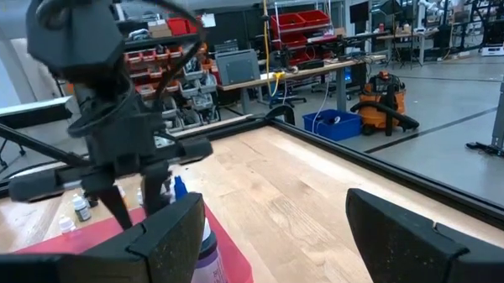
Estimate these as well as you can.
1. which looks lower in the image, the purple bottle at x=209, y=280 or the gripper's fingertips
The purple bottle at x=209, y=280
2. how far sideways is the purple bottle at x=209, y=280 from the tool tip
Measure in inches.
Left 1.9 in
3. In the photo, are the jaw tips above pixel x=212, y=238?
Yes
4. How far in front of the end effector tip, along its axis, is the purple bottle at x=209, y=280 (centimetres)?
~9.5 cm
